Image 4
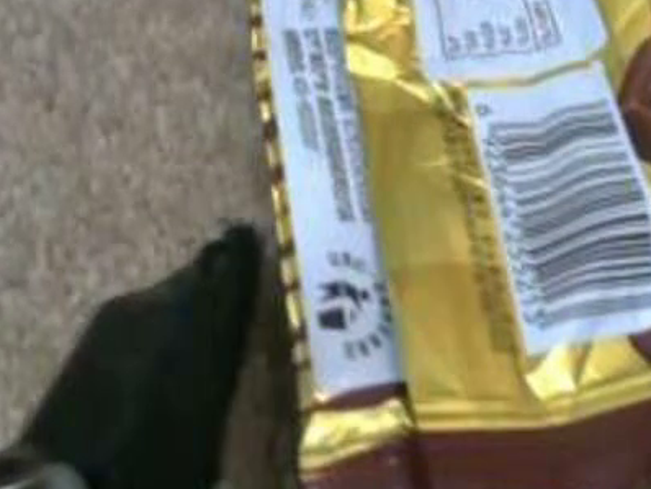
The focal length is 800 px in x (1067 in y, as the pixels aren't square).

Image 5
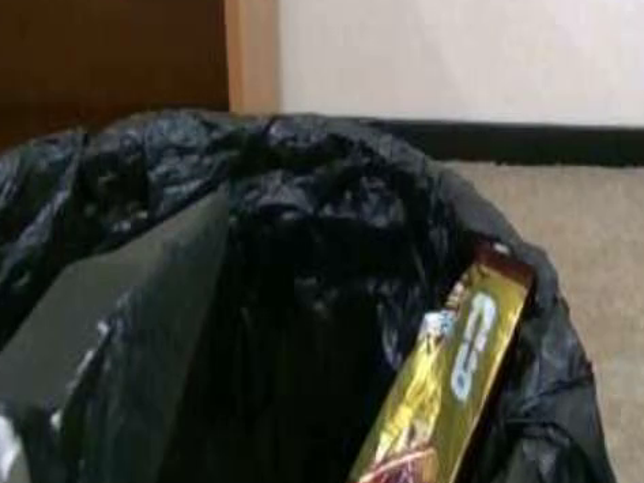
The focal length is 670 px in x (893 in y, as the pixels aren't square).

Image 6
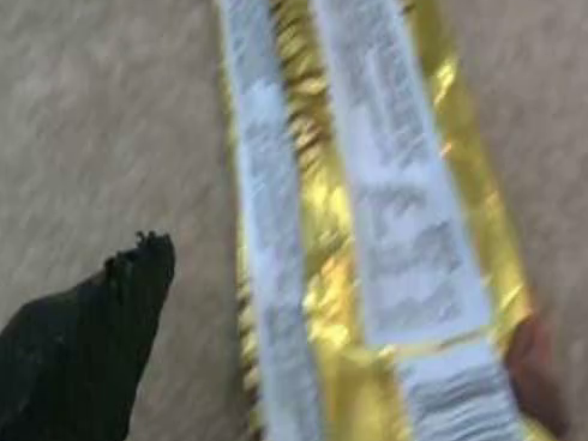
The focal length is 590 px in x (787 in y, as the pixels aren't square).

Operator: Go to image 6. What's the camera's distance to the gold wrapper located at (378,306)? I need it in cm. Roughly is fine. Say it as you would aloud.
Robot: fourteen centimetres
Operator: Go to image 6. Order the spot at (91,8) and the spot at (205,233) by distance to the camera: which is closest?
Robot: the spot at (205,233)
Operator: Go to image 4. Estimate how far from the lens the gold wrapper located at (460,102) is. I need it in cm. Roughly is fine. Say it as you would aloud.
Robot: thirteen centimetres
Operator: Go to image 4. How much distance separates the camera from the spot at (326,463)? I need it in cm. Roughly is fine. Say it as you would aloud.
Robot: eleven centimetres
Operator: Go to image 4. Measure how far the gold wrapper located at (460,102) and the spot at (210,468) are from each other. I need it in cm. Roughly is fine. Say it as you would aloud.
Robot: six centimetres
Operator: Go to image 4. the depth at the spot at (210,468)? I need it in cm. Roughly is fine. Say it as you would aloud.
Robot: eleven centimetres
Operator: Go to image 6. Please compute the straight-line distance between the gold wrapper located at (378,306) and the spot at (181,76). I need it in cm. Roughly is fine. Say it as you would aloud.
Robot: eight centimetres
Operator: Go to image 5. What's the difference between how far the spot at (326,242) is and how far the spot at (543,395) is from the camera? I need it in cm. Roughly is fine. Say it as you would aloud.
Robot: thirteen centimetres
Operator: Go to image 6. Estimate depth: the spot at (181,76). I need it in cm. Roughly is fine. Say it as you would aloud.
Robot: nineteen centimetres
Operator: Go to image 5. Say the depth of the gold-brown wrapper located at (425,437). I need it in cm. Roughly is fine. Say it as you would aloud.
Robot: twenty-seven centimetres
